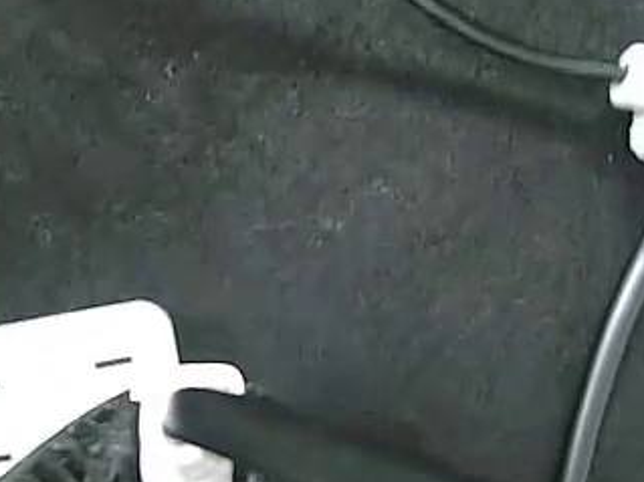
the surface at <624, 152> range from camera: 0.183 m
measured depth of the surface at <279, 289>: 0.170 m
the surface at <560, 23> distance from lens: 0.184 m
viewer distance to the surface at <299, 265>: 0.171 m
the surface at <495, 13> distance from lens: 0.183 m
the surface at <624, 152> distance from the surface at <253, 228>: 0.073 m
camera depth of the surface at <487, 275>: 0.176 m
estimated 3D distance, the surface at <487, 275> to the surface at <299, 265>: 0.036 m
